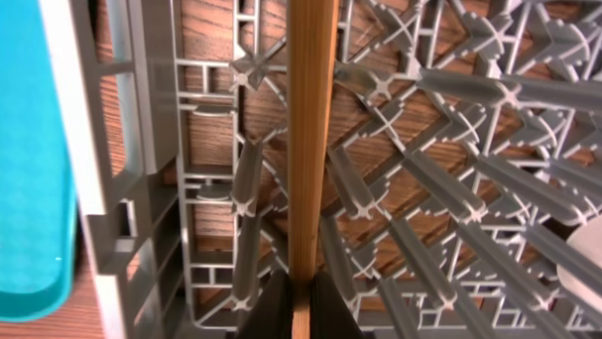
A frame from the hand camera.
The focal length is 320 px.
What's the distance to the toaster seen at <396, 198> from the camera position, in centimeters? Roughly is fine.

Can't see any toaster

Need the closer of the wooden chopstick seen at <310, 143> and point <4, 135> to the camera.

The wooden chopstick seen at <310, 143>

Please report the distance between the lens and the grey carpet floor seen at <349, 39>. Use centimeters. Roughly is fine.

No grey carpet floor in this image

